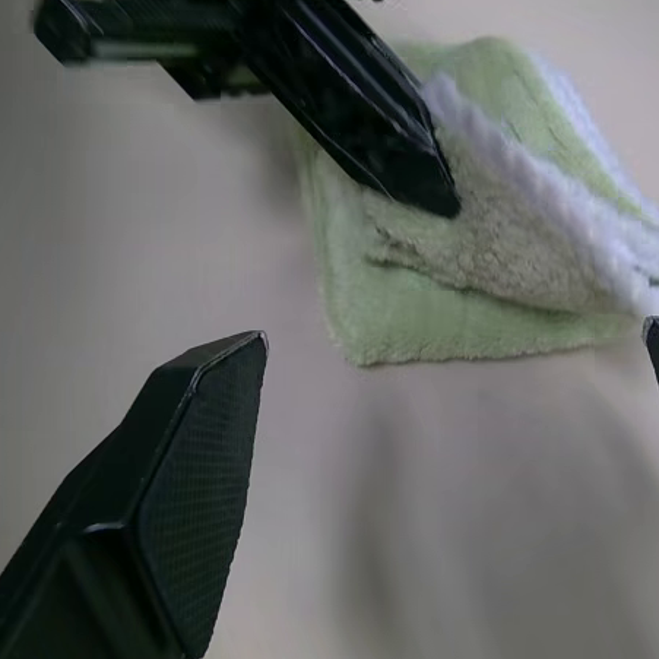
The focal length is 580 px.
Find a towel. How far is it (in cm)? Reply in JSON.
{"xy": [555, 256], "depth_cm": 15.3}
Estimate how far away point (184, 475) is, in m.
0.067
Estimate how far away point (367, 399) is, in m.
0.173
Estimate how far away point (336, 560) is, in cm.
14.6
